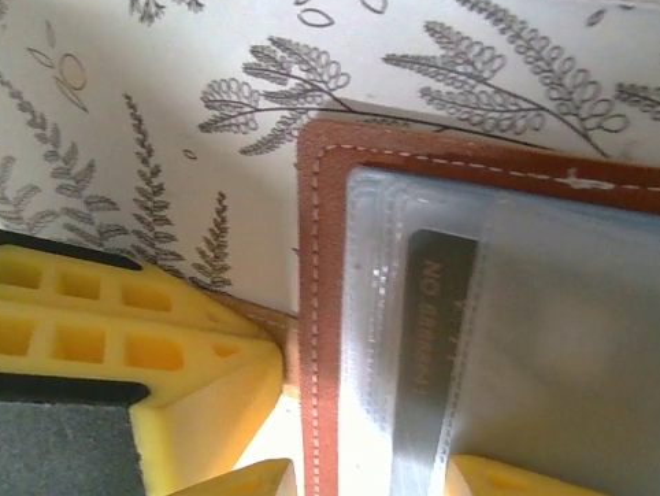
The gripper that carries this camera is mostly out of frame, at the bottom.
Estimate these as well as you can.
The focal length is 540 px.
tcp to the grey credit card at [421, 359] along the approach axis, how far 11 mm
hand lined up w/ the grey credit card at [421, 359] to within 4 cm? Yes
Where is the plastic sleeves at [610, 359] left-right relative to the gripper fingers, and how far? 34 mm right
